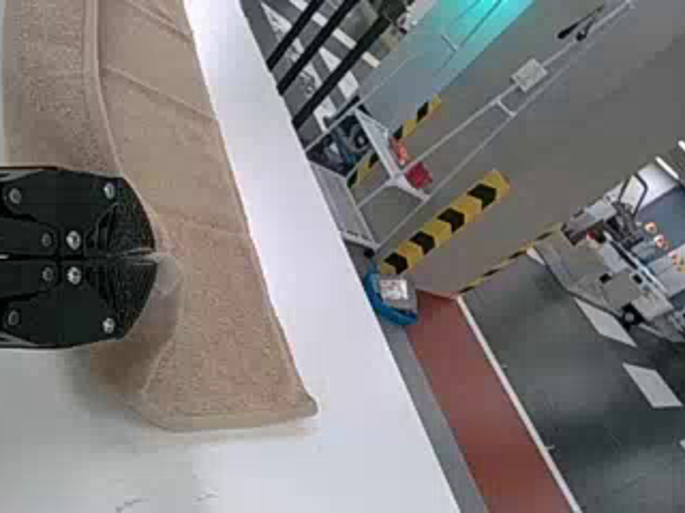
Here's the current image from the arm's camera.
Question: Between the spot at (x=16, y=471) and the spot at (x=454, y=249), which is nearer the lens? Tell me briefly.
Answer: The spot at (x=16, y=471) is nearer the lens.

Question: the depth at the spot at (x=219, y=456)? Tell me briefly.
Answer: The spot at (x=219, y=456) sits about 30.5 cm away.

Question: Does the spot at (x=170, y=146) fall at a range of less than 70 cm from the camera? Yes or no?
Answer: yes

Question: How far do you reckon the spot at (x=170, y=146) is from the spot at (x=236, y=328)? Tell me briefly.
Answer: Estimated: 19.4 cm.

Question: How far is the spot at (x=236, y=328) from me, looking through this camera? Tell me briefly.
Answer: The depth is 37.9 cm.

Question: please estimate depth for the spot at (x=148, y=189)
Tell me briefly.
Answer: I'd say 38.9 cm.

